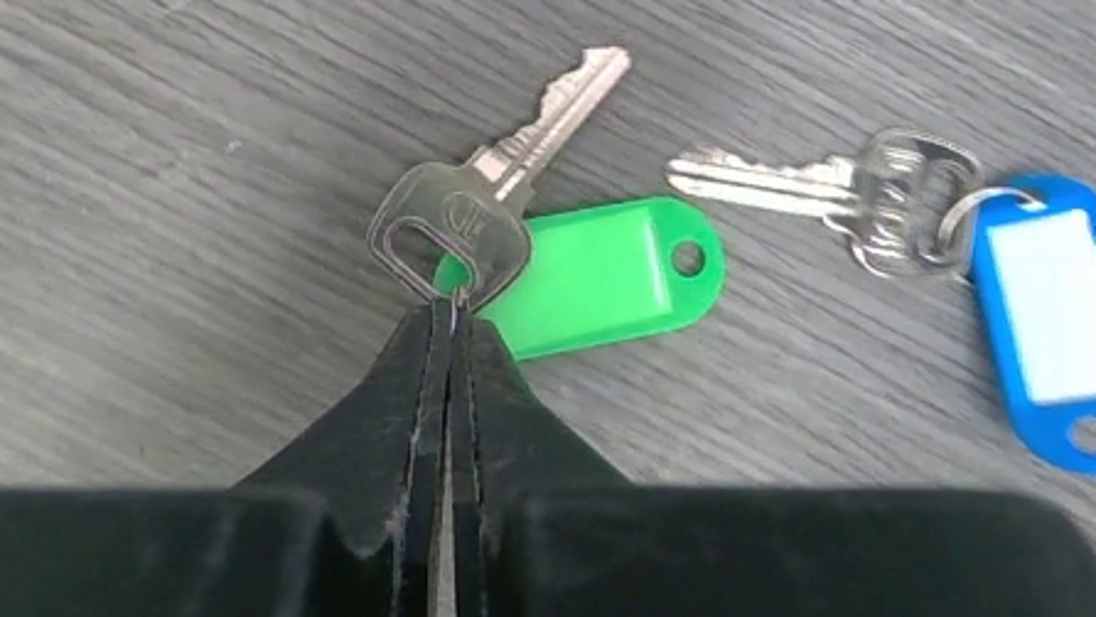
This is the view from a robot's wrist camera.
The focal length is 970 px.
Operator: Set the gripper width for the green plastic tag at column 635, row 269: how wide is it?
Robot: 21 mm
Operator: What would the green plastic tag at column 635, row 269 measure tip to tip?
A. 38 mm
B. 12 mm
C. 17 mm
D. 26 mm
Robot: A. 38 mm
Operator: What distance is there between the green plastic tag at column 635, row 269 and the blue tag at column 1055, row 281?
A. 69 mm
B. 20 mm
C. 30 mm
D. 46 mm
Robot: A. 69 mm
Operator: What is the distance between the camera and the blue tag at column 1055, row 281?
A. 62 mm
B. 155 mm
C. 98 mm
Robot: B. 155 mm
